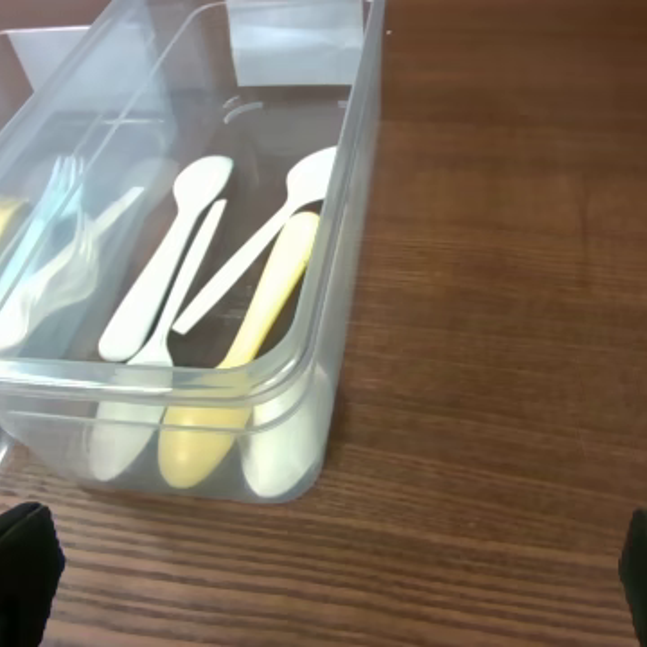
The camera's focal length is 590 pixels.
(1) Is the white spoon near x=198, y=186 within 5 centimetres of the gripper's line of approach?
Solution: no
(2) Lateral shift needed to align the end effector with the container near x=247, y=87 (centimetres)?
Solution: Looks like 6.8 centimetres left.
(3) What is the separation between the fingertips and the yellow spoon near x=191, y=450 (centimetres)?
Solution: 10.6 centimetres in a straight line.
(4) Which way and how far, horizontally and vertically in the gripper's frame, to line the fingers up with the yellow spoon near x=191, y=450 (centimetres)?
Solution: Shift 4.9 centimetres left and 4.6 centimetres down.
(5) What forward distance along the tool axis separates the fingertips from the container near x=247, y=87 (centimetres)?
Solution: 37.3 centimetres.
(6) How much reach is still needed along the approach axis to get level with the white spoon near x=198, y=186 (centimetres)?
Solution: Close to 27.6 centimetres.
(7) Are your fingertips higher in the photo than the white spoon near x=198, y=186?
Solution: No.
